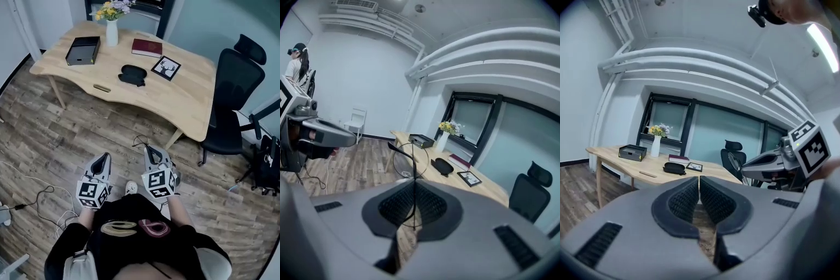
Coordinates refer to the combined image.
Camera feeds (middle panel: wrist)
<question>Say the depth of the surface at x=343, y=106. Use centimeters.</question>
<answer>roughly 149.1 centimeters</answer>
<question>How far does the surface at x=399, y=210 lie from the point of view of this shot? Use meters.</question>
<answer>roughly 0.077 meters</answer>
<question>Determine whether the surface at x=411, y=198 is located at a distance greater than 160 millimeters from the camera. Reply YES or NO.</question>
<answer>NO</answer>
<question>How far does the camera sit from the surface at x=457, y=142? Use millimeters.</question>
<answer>roughly 1397 millimeters</answer>
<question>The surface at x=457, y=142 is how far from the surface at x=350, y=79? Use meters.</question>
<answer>roughly 2.742 meters</answer>
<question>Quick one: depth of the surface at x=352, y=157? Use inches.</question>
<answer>roughly 48.1 inches</answer>
